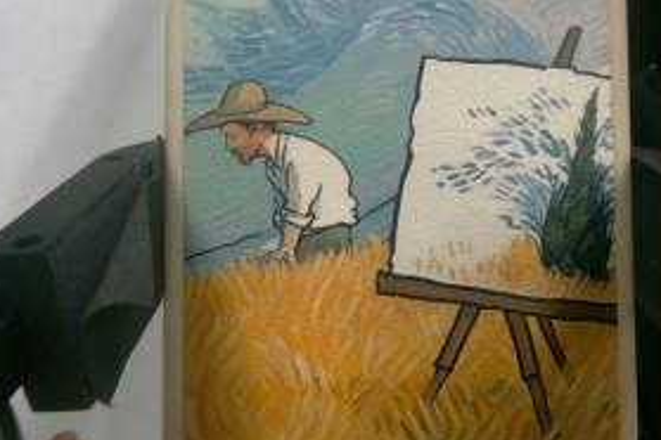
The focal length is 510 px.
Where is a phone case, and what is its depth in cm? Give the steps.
Location: (399, 306)
Endpoints: (174, 202), (626, 202)
Span in the image = 626 - 174 = 452 px
True span ≈ 7.4 cm
Distance = focal length · true span / span in the image = 510 · 7.4 / 452 = 8.3 cm
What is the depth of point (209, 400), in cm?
8.0
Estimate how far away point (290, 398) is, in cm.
8.0
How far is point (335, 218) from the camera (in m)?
0.084
